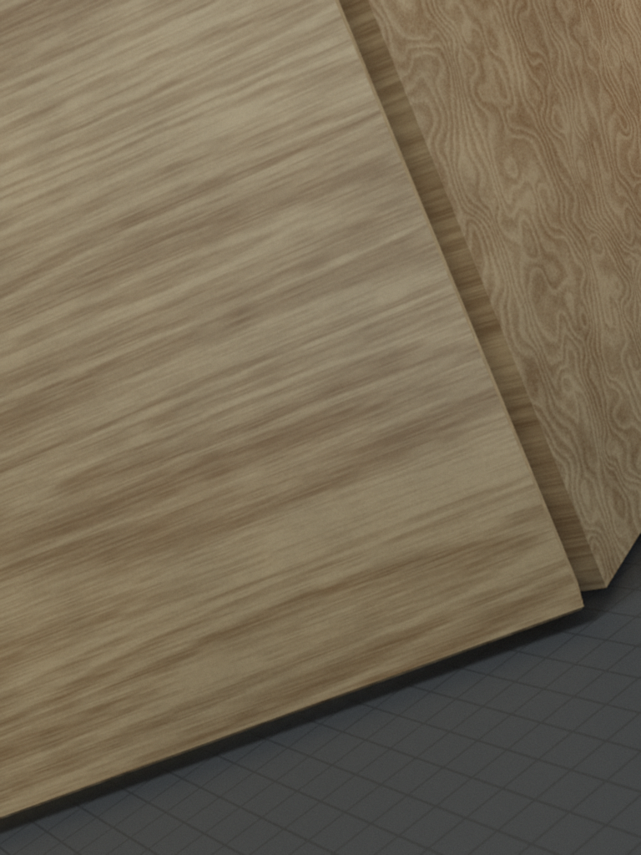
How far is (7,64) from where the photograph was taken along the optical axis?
0.993 feet

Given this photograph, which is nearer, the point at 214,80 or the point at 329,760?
the point at 214,80

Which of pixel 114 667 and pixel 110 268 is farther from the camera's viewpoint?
pixel 114 667

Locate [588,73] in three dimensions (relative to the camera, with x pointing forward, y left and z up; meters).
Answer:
(0.393, -0.072, 0.094)

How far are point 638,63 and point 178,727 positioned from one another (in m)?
0.229

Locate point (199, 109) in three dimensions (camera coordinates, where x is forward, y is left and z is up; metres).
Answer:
(0.303, 0.025, 0.065)

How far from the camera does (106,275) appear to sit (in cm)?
31.4

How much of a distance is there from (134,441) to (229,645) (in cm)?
5.3

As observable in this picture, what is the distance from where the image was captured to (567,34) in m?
0.387

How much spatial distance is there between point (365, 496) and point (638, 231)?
0.126 m

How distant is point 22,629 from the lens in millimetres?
340

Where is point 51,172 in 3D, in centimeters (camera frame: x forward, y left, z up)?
(30.8, 5.6, 5.3)

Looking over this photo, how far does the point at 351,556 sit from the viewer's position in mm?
329

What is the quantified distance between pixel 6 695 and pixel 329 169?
14.4 centimetres

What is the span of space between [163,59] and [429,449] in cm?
10.0

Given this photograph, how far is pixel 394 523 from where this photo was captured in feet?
1.070

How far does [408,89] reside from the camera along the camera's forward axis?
1.024 ft

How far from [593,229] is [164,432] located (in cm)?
12.7

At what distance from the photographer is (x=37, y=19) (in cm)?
30.0

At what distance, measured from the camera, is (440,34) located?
32.9 cm
